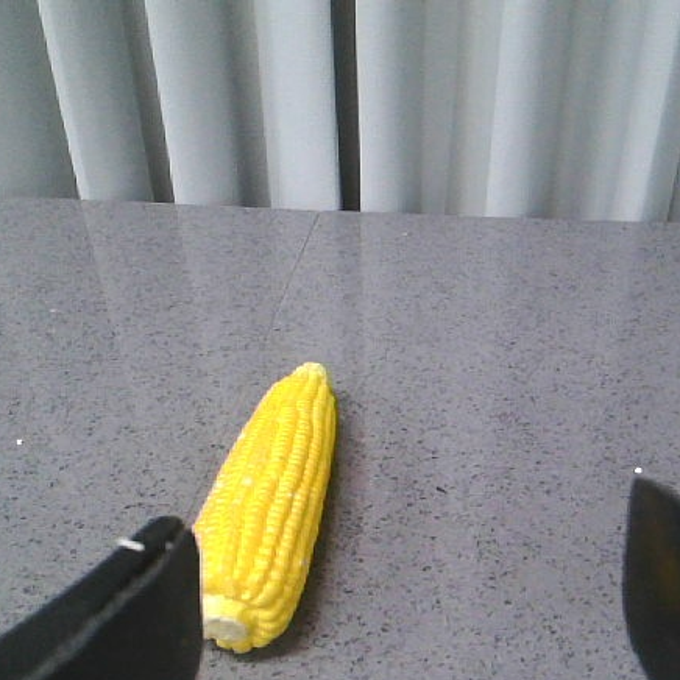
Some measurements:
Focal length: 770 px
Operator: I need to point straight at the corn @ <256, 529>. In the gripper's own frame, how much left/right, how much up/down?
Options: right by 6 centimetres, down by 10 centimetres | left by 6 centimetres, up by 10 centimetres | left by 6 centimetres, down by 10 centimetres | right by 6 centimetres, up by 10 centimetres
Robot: left by 6 centimetres, down by 10 centimetres
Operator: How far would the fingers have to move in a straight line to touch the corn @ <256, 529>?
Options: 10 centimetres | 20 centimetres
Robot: 20 centimetres
